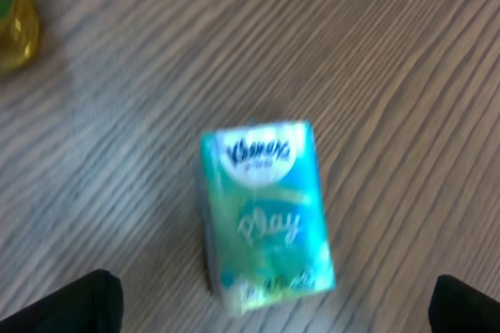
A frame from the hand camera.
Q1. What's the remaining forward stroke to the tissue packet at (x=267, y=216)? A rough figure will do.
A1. 4 cm

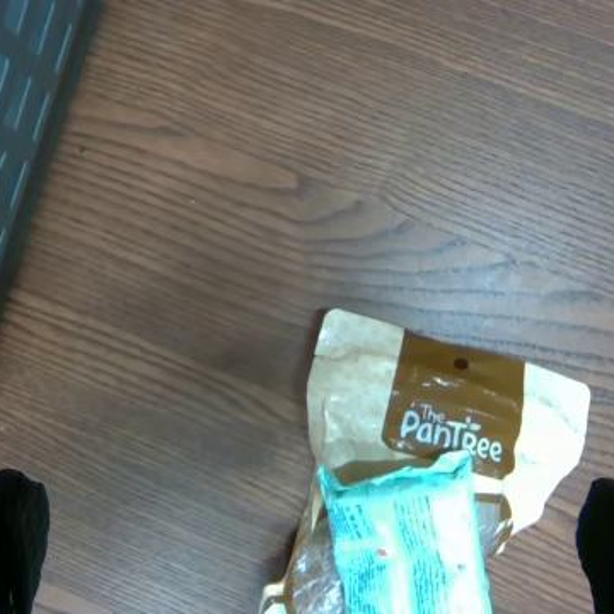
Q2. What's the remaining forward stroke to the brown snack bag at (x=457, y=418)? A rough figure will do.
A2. 16 cm

